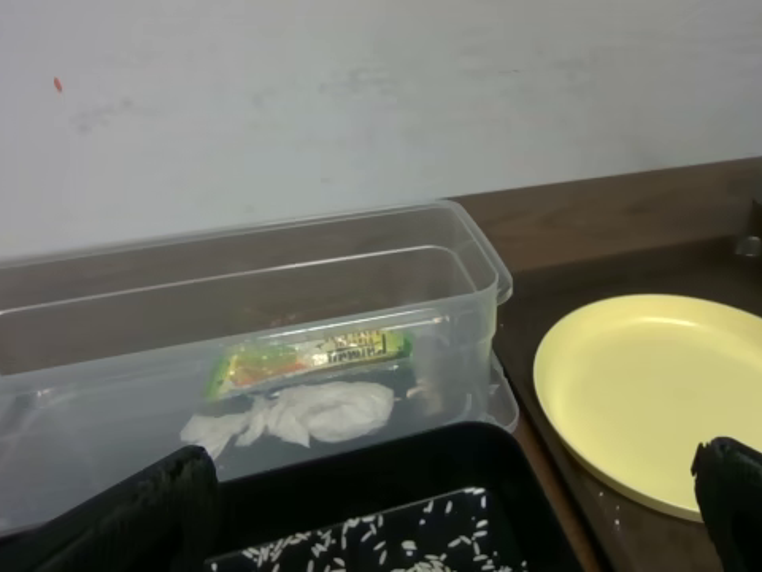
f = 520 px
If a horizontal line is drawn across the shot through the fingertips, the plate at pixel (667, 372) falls above it.
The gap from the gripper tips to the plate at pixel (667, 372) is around 28.7 centimetres.
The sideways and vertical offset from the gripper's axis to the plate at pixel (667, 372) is 14.4 centimetres right and 13.0 centimetres down.
